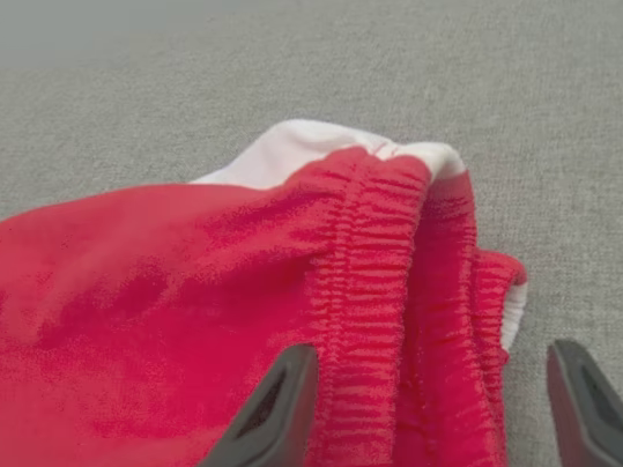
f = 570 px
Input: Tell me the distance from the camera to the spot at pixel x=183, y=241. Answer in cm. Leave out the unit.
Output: 14.2
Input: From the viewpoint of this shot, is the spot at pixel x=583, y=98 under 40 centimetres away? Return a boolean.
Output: true
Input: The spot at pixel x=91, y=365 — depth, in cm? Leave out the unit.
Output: 16.1
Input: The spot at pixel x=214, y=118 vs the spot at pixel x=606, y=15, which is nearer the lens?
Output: spot at pixel x=606, y=15
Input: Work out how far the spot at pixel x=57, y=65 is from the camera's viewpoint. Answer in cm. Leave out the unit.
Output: 40.1
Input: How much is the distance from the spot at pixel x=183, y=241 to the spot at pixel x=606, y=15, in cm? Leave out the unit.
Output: 19.0
